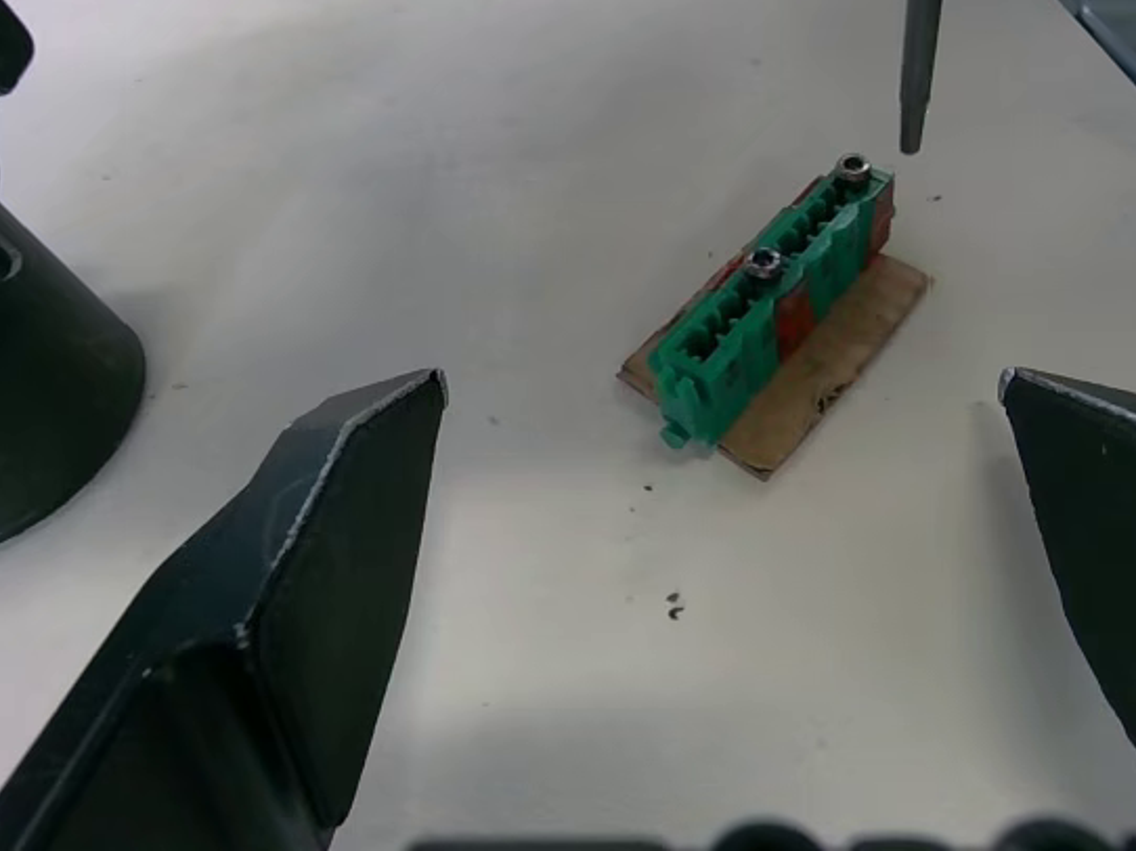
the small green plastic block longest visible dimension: 4.7 centimeters
